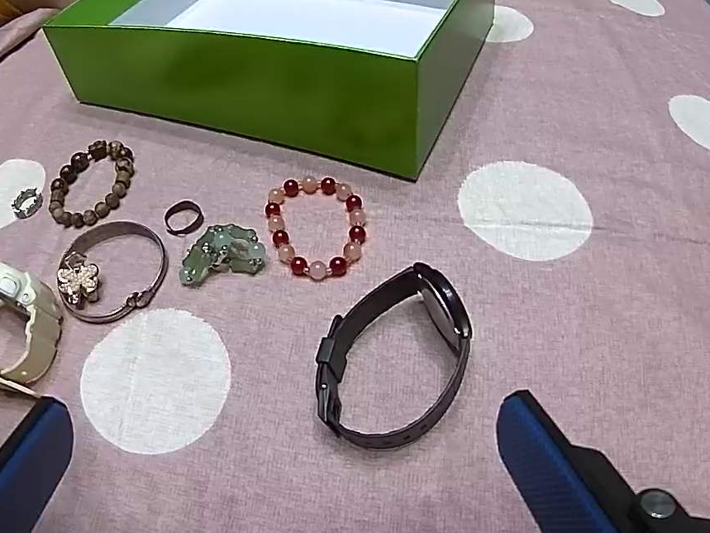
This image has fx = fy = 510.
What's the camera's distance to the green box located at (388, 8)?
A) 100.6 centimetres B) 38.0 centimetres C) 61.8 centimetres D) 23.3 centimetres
B
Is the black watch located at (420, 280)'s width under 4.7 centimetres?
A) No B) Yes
A
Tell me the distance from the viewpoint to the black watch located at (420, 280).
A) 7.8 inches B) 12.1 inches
A
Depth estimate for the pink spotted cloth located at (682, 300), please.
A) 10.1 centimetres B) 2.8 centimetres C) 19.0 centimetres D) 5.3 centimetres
C
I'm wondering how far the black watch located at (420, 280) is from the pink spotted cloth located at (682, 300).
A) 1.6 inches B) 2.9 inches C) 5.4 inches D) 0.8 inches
C
